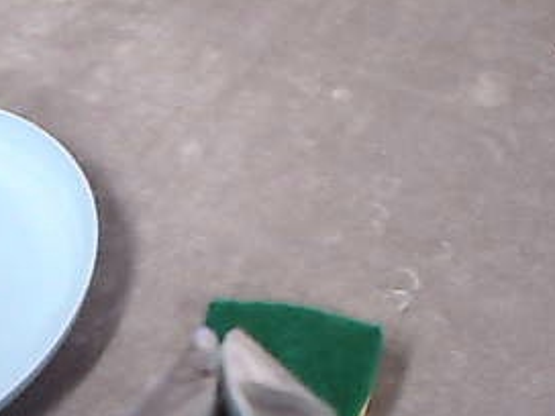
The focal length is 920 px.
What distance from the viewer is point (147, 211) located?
428 mm

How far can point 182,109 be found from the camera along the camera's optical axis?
0.473 metres

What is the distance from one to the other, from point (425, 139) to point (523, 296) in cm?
9.9

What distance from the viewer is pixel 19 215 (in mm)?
419

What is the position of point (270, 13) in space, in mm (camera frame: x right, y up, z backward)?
(-4, 112, -525)

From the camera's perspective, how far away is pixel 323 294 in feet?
1.301

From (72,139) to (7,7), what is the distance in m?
0.123

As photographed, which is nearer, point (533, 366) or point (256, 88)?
point (533, 366)

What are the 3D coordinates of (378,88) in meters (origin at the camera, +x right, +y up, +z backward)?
(0.053, 0.062, -0.482)

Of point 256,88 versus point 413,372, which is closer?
point 413,372

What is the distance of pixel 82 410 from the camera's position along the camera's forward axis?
0.361 metres

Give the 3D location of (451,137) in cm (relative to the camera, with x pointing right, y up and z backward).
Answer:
(8.6, 3.5, -45.8)

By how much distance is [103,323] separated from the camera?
0.387m

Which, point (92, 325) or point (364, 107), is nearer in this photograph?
point (92, 325)

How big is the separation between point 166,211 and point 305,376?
0.128 m

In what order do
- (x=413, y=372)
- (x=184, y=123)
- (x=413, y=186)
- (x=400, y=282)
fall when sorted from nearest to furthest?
(x=413, y=372) < (x=400, y=282) < (x=413, y=186) < (x=184, y=123)

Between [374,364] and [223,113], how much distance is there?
0.179 meters

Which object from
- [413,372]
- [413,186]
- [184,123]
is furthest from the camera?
[184,123]

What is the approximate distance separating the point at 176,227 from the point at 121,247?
0.089 feet

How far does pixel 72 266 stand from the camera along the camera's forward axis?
1.282 feet

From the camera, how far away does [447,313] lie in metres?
0.391

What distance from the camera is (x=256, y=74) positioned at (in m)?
0.490

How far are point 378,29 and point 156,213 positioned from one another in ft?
0.574
